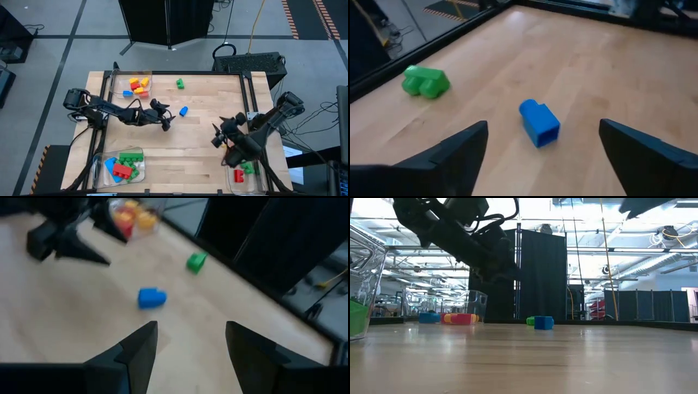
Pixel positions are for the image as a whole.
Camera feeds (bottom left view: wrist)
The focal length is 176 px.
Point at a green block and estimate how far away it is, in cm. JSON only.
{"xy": [196, 261], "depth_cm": 48.1}
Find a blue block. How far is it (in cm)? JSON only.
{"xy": [151, 297], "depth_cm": 37.3}
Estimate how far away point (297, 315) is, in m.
0.47
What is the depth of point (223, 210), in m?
1.54
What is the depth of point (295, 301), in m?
1.92
